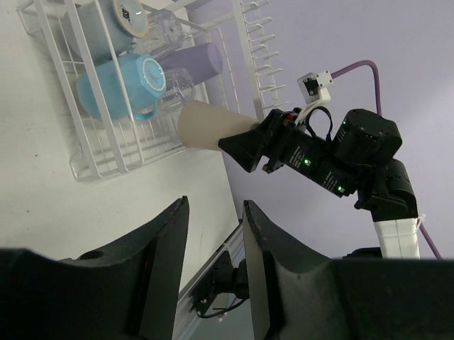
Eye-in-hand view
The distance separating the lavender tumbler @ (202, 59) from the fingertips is 17.1 inches.
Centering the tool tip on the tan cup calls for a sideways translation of 1.2 inches left.
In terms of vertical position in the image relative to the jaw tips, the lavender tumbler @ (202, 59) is further up.
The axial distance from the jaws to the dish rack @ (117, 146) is 7.2 inches.
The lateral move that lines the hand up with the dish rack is 5.7 inches left.
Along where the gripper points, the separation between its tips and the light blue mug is 9.9 inches.
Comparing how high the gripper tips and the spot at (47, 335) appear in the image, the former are higher.
